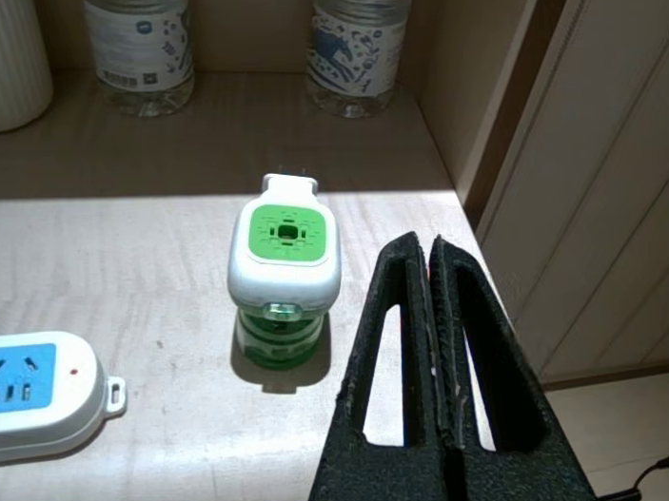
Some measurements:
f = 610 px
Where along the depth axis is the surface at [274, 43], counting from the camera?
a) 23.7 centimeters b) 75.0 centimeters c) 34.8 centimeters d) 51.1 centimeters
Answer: d
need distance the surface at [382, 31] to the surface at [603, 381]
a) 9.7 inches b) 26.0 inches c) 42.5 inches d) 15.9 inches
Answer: c
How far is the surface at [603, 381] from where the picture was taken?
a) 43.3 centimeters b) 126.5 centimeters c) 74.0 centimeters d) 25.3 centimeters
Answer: b
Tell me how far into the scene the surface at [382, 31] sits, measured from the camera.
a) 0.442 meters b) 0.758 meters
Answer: a
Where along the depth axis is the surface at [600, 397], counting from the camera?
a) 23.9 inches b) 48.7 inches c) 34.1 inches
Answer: b
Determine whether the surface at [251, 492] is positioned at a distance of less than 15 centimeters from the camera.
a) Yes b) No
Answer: b
